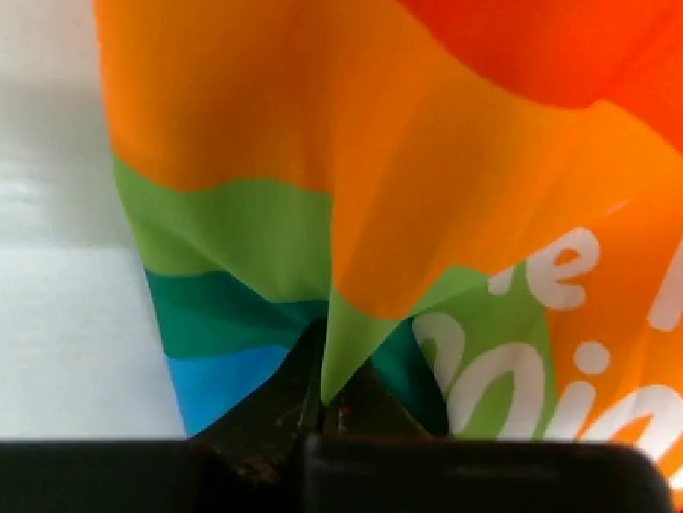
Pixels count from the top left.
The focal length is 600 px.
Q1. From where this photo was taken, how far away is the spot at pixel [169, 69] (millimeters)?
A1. About 109 millimeters.

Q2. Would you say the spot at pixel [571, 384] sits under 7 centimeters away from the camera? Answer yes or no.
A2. No.

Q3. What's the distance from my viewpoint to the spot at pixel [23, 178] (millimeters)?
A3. Looks like 125 millimeters.

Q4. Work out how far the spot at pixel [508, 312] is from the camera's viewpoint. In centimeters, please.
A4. That's 15 centimeters.

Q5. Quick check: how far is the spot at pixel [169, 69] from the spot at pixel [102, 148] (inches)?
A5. It comes to 1 inch.

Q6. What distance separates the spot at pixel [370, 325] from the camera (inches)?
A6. Around 5 inches.

